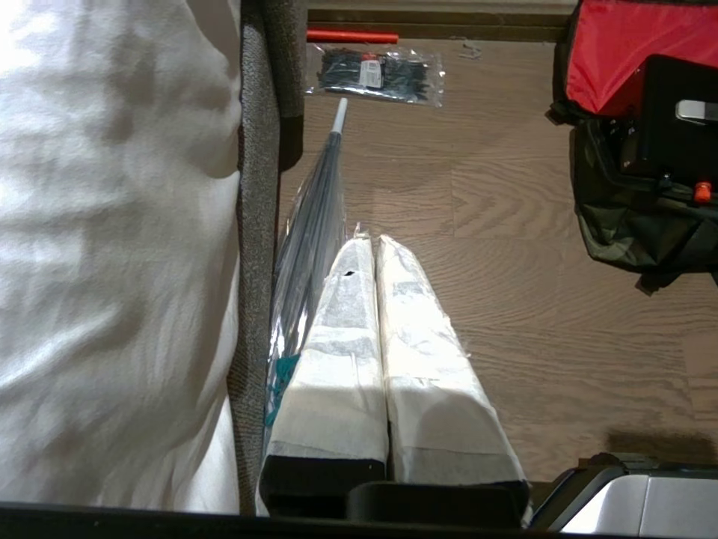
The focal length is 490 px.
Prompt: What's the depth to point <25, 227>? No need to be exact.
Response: It's 6 in away.

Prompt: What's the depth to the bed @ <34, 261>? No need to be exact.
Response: It's 6 in away.

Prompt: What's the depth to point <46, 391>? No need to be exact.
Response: It's 6 in away.

